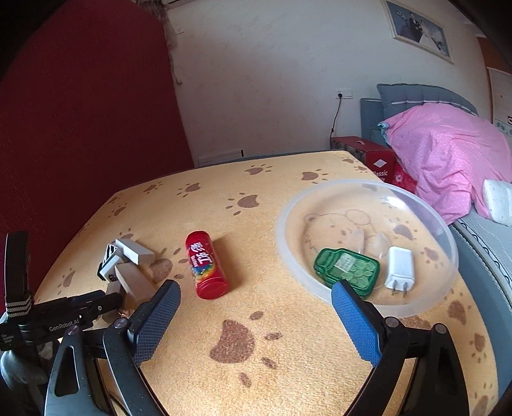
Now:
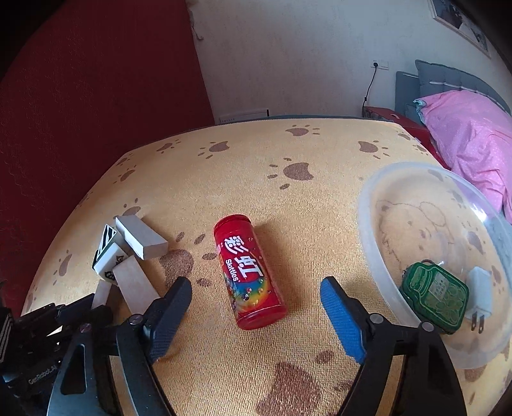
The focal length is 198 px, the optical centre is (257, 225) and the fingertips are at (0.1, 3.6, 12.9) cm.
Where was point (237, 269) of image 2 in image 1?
[197, 260]
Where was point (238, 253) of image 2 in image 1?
[198, 251]
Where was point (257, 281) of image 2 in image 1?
[208, 264]
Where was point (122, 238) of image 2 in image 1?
[121, 252]
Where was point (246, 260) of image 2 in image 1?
[202, 255]
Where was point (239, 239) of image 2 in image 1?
[200, 244]
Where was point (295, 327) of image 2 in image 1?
[236, 297]
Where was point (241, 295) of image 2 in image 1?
[198, 273]
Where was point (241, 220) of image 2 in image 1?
[202, 234]
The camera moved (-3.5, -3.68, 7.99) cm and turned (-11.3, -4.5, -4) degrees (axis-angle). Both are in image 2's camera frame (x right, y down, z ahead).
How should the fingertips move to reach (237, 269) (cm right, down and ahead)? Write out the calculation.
In image 1: (197, 260)
Lens distortion: small
Corrected for the turn = (197, 260) rotated by (11.3, 4.5, 4) degrees = (213, 217)
Parallax in y = 217 - 269 = -52 px
Pixels from centre = 217 - 225 = -8 px
Depth = (focal length * move down - pixels from centre * move ahead) / parallax = (198 * (-3.68) - (-8) * 7.99) / (-52) = (-728.64 - (-63.92)) / (-52) = -664.72 / (-52) = 12.8 cm
Right of the camera = (x - centre x) * depth / focal length = (237 - 257) * 12.8 / 198 = -1.3 cm
Down from the camera = (y - centre y) * depth / focal length = (269 - 225) * 12.8 / 198 = 2.8 cm
From the fingertips = (right, down, depth) - fingertips = (-1.3, 2.8, 12.8) - (0.1, 3.6, 12.9) = (-1.4, -0.8, -0.1) cm
Between the fingers? yes
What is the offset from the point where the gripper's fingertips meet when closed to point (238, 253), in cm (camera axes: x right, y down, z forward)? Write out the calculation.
In image 1: (198, 251)
Lens distortion: small
Corrected for the turn = (198, 251) rotated by (11.3, 4.5, 4) degrees = (215, 208)
Parallax in y = 208 - 253 = -45 px
Pixels from centre = 208 - 225 = -17 px
Depth = (focal length * move down - pixels from centre * move ahead) / parallax = (198 * (-3.68) - (-17) * 7.99) / (-45) = (-728.64 - (-135.83)) / (-45) = -592.81 / (-45) = 13.2 cm
Right of the camera = (x - centre x) * depth / focal length = (238 - 257) * 13.2 / 198 = -1.3 cm
Down from the camera = (y - centre y) * depth / focal length = (253 - 225) * 13.2 / 198 = 1.9 cm
From the fingertips = (right, down, depth) - fingertips = (-1.3, 1.9, 13.2) - (0.1, 3.6, 12.9) = (-1.4, -1.7, 0.3) cm
Between the fingers? maybe
